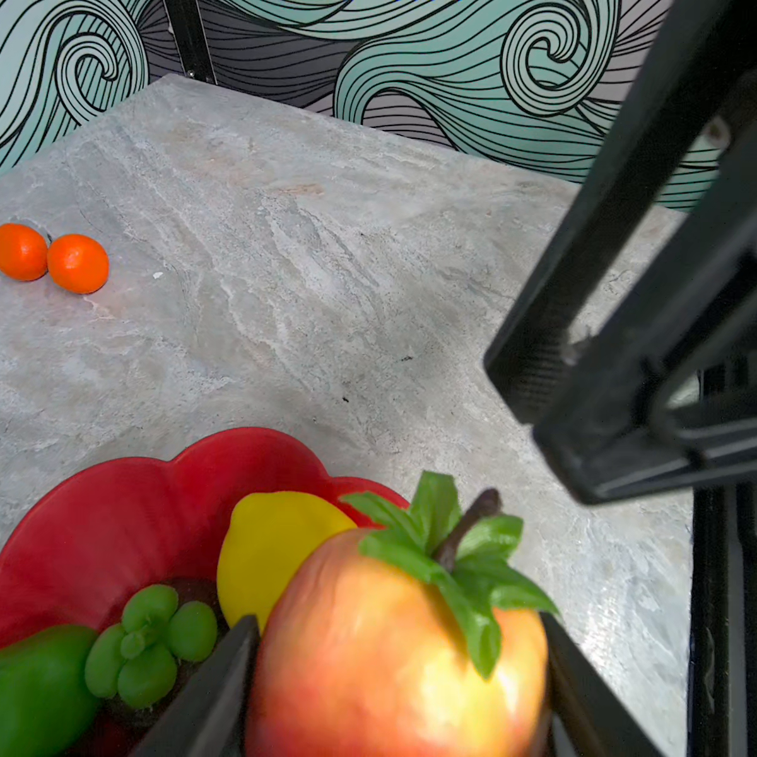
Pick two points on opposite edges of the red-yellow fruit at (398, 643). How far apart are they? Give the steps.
Actual size ~ 5.1 cm
Endpoints: (262, 643), (545, 643)
Apparent size = 545 - 262 = 283 px
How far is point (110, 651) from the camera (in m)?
0.174
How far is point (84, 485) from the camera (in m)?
0.224
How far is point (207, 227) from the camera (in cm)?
41.8
